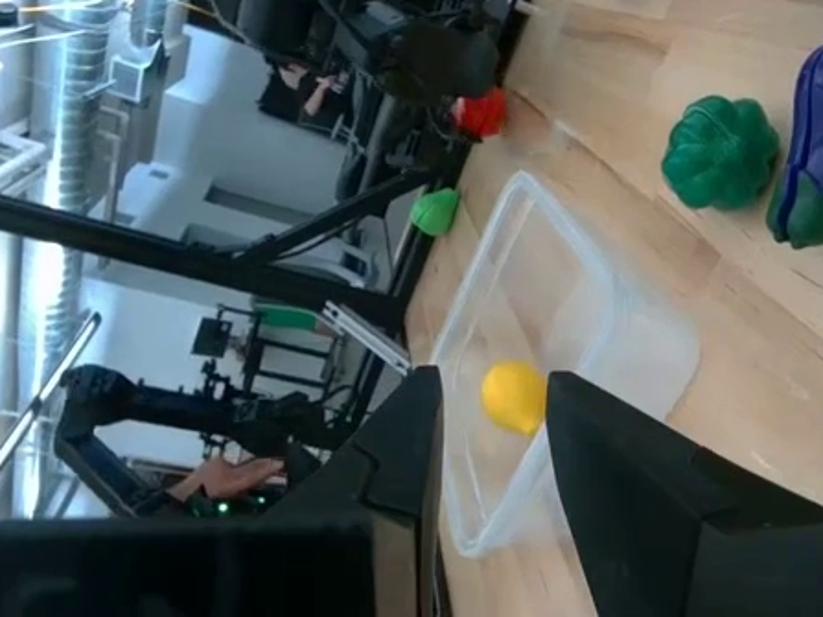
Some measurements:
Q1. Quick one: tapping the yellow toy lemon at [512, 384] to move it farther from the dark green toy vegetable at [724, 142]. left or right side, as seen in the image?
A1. right

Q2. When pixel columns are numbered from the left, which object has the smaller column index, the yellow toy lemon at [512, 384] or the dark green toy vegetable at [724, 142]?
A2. the yellow toy lemon

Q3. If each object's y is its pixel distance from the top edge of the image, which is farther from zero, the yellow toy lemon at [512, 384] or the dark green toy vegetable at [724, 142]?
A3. the yellow toy lemon

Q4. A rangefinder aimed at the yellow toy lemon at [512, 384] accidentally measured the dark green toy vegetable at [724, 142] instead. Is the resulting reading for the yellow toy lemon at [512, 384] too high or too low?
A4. too low

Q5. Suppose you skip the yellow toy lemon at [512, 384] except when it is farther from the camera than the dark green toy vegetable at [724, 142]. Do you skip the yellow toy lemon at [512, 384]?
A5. no

